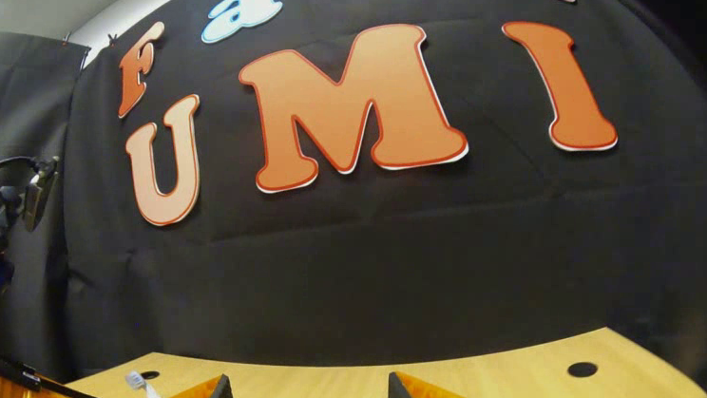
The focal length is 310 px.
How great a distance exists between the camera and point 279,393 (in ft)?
1.27

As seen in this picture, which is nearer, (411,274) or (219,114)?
(411,274)

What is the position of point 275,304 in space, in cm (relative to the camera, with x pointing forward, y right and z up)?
(53.9, -14.8, -22.8)

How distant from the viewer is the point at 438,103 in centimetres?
46.6

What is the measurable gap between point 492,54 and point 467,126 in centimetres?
18.5

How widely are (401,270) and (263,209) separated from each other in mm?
277

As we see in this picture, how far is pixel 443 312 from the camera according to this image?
1.531ft

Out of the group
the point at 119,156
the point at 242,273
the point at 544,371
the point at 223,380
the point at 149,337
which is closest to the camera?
the point at 223,380

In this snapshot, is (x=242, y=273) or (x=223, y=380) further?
(x=242, y=273)

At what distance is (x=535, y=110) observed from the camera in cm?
43.3

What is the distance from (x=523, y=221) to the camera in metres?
0.44

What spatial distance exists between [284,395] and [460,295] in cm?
34.4

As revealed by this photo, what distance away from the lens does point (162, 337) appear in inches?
24.28

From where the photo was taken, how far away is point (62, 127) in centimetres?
72.1

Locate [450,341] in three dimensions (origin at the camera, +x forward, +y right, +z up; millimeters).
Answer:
(461, 181, -270)

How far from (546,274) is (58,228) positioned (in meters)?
1.31

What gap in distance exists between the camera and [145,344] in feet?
2.08

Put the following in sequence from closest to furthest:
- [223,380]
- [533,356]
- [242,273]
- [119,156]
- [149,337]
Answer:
[223,380] → [533,356] → [242,273] → [149,337] → [119,156]

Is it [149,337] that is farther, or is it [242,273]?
[149,337]

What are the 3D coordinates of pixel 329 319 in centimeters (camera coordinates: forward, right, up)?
(51.3, -3.9, -24.7)

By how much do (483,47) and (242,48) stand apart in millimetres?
497

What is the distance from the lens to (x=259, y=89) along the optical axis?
550 mm

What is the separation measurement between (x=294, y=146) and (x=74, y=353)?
39.28 inches
